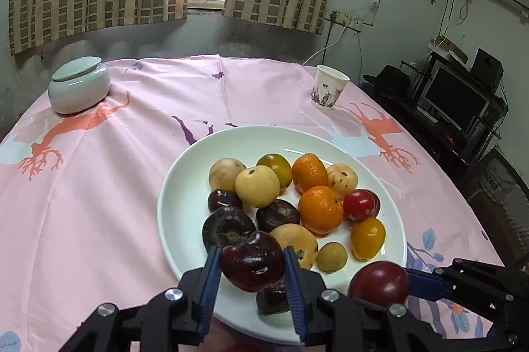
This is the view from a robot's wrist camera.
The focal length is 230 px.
If the robot grabbed at the view's centre and missed the white plate seen at (176, 195), on which side of the white plate seen at (176, 195) did that attempt land, left or right? Format: JSON

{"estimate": "right"}

When the paper cup is spotted before the pale lidded jar during a straight side-to-side glance across the photo, toward which side, left or right, is the glance moving? Format: JSON

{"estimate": "left"}

If this picture were projected onto a translucent screen, which side would the pale lidded jar be on for someone watching from behind it: left or right? Format: JSON

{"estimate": "right"}

Scanning the photo from top to bottom, which of the dented dark plum or the pale lidded jar would you reach first? Format: JSON

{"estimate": "the pale lidded jar"}

